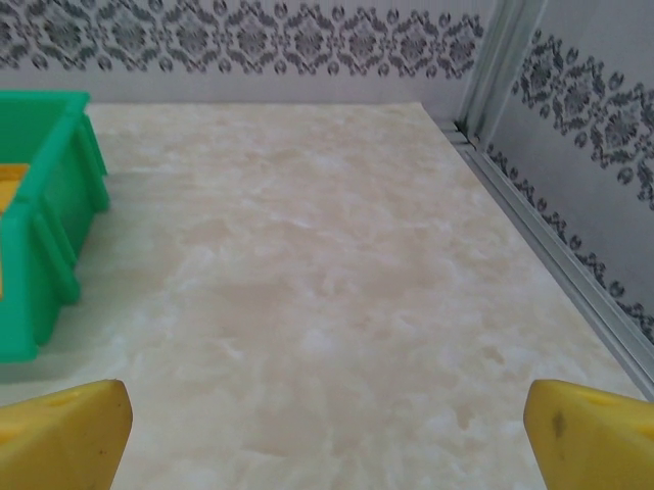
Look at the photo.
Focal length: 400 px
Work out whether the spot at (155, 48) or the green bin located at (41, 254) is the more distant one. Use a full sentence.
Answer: Ranking the spot at (155, 48) and the green bin located at (41, 254) by depth, the farther comes out as the spot at (155, 48).
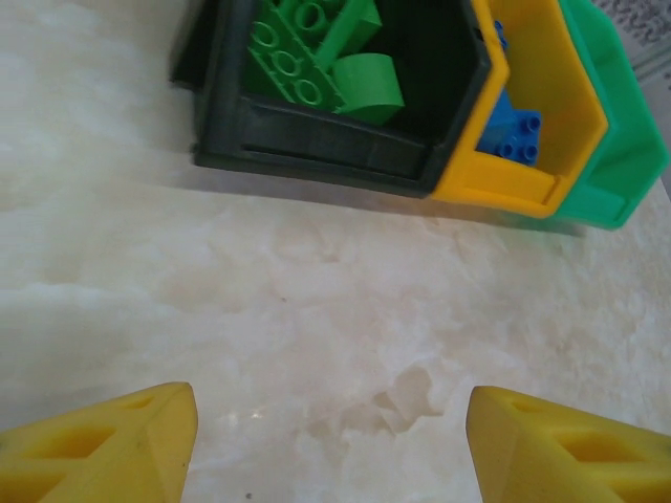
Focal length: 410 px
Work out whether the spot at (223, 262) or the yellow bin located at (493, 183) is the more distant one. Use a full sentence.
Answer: Ranking the spot at (223, 262) and the yellow bin located at (493, 183) by depth, the farther comes out as the yellow bin located at (493, 183).
